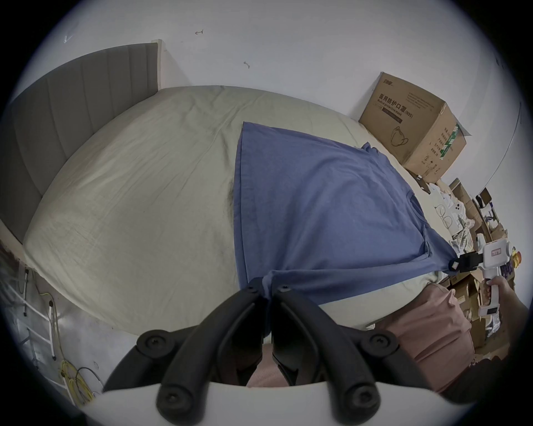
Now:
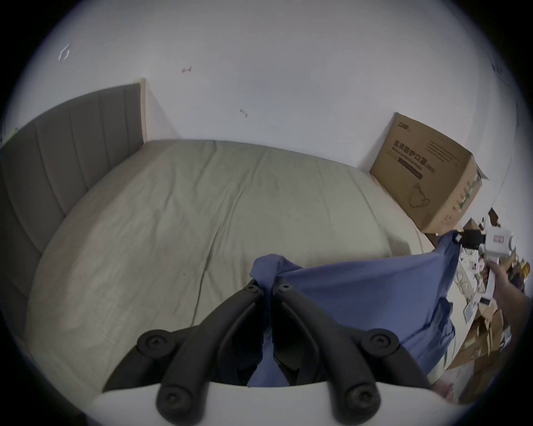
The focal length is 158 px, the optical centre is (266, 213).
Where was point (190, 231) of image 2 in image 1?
[210, 119]
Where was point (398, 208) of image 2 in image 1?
[380, 144]
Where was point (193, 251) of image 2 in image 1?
[212, 125]
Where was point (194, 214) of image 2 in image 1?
[212, 113]
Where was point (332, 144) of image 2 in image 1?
[322, 93]
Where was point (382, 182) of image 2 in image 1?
[368, 128]
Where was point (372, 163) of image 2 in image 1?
[360, 113]
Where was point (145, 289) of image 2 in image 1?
[176, 140]
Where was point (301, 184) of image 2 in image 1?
[292, 109]
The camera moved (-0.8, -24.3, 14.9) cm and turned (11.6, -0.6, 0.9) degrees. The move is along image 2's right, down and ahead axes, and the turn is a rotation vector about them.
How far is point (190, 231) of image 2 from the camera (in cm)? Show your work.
Match in image 1: (210, 119)
Lens distortion: too large to triangulate
Estimated depth ≈ 32.0 cm
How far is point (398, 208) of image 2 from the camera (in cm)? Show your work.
Match in image 1: (380, 144)
Lens distortion: too large to triangulate
Estimated depth ≈ 64.4 cm
